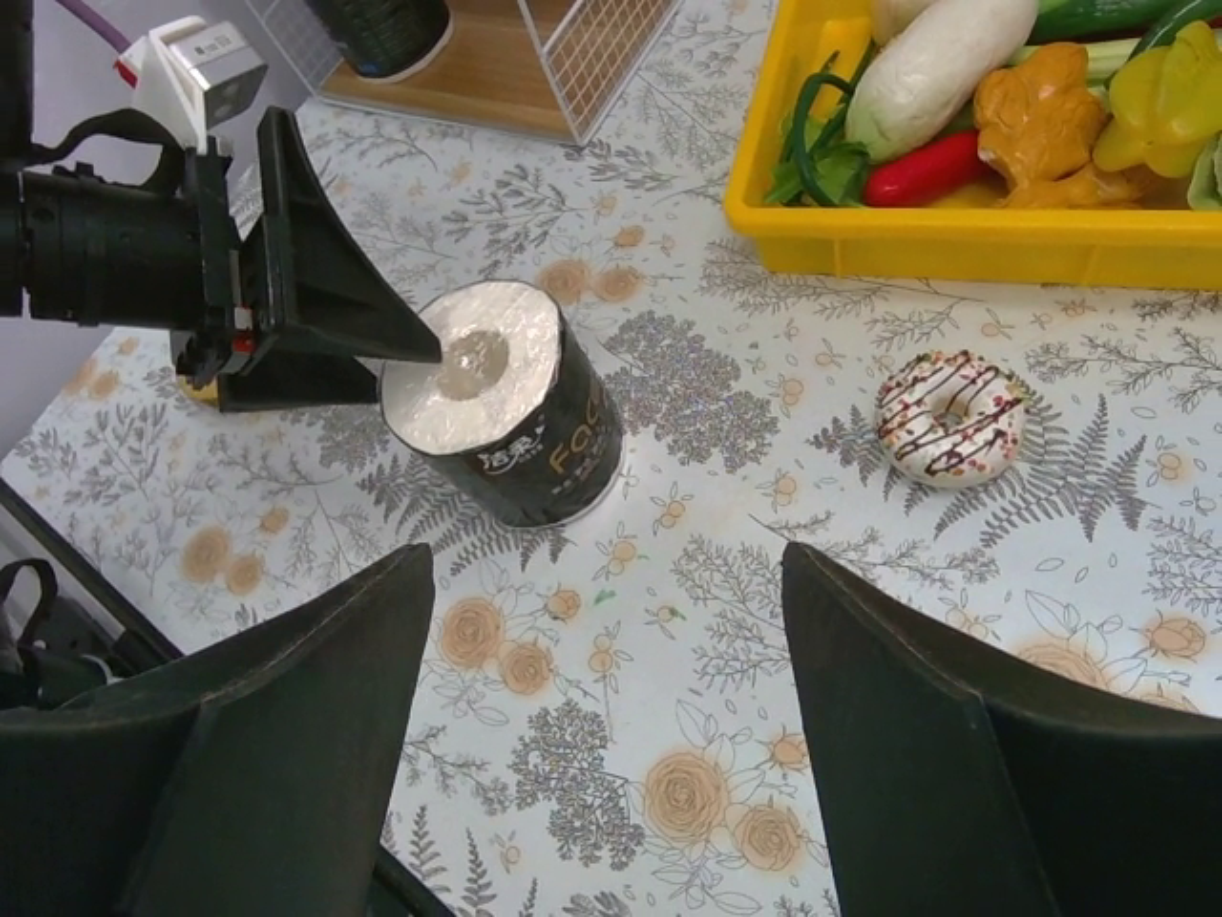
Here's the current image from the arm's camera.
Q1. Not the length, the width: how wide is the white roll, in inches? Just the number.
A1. 3.9

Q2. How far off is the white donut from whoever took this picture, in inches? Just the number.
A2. 14.2

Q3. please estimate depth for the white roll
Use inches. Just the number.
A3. 14.5

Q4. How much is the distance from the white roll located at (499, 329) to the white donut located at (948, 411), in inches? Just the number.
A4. 8.7

